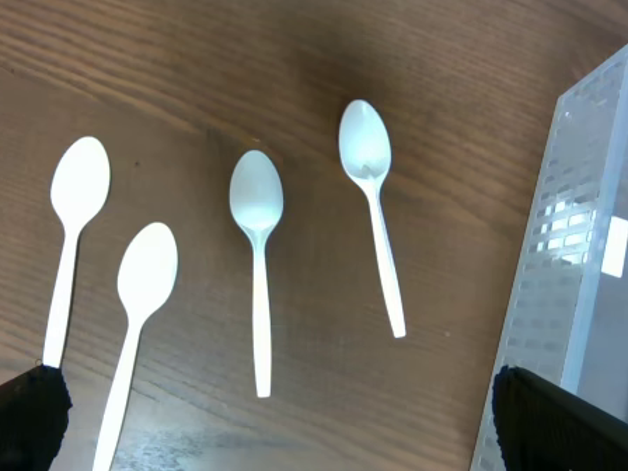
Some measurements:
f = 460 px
How far does the camera sit from the spot at column 492, row 363? -> It's about 33.4 cm away.
For this image, determine the depth of the spot at column 114, row 436. -> Somewhere near 28.0 cm.
How far off is the spot at column 227, row 335 from whoever took this picture? -> 30.2 cm, roughly.
What's the camera's distance to the spot at column 620, row 295? -> Close to 35.6 cm.
Could you work out the distance between the spot at column 171, row 170 and the spot at column 227, row 335? -> I'd say 12.1 cm.
Find the distance between the spot at column 401, row 433 and the camera. -> Maybe 31.4 cm.
Estimate the camera's range to the spot at column 171, row 170. -> Approximately 31.2 cm.
Give me the range from the camera to the spot at column 460, row 440. -> I'd estimate 32.1 cm.
